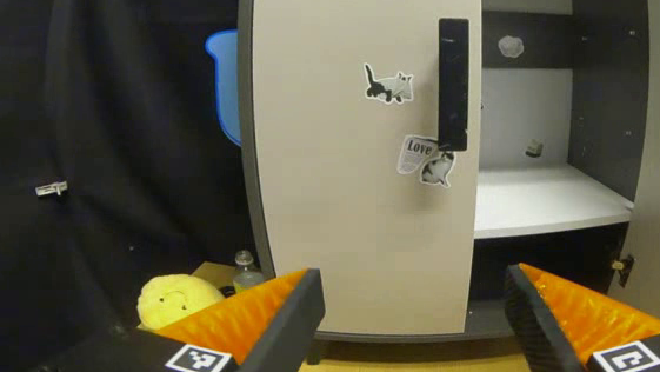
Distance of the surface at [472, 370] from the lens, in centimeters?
56.6 centimeters

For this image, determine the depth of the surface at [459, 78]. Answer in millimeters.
332 millimeters

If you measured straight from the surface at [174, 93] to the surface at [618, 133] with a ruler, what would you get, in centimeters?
92.6 centimeters

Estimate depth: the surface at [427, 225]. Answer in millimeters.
440 millimeters

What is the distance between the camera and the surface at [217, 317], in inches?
5.0 inches

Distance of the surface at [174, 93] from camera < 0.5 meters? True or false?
False

